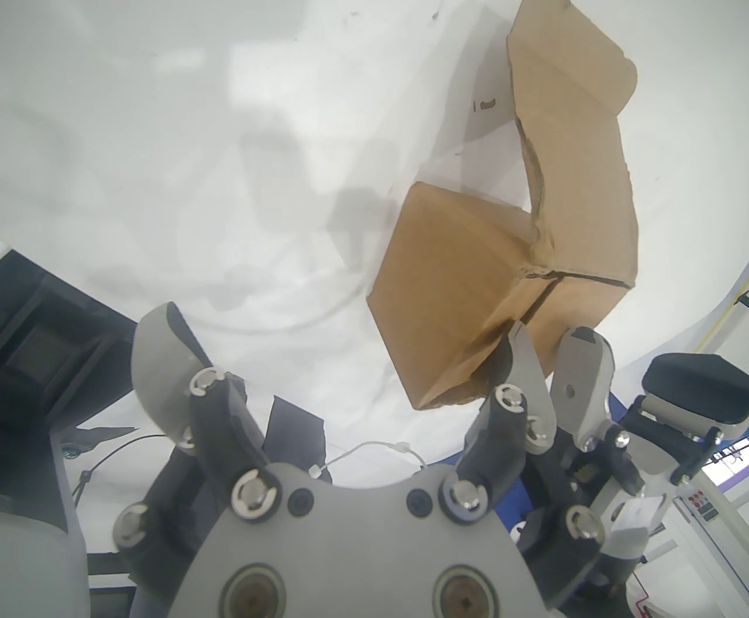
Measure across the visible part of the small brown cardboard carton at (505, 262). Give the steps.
Physical span ≈ 18.4 cm
Endpoints: (419, 408), (627, 60)
Span in pixels = √((627 - 419)² + (408 - 60)²) = 405 px
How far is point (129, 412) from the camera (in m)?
0.642
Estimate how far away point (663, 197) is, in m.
0.203
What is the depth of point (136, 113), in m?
0.093
